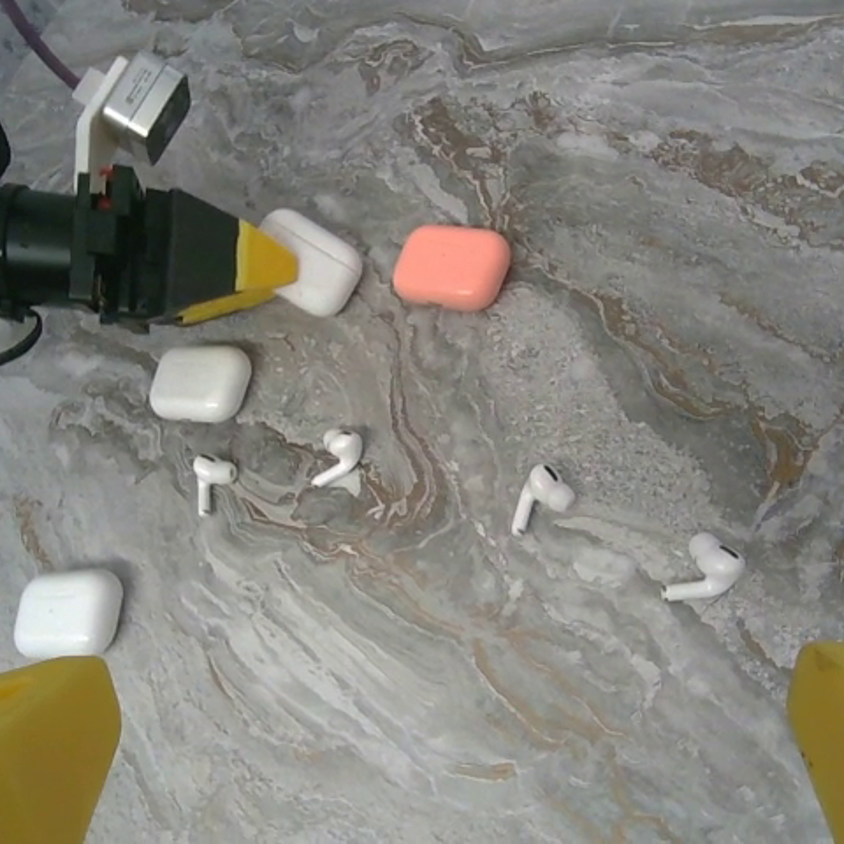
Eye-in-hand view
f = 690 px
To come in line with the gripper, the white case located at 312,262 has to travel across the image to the right.
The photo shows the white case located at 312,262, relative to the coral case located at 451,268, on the left.
